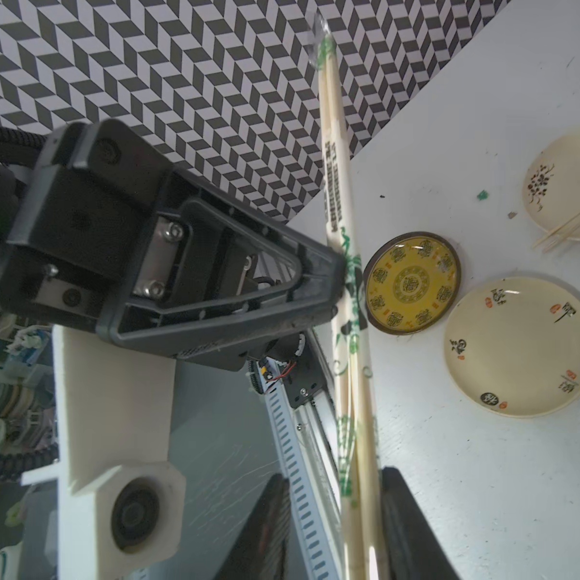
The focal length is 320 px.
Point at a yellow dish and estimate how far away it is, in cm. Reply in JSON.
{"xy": [413, 270], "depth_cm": 47.0}
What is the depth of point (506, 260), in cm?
41.3
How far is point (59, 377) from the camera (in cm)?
11.4
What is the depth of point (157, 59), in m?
0.474
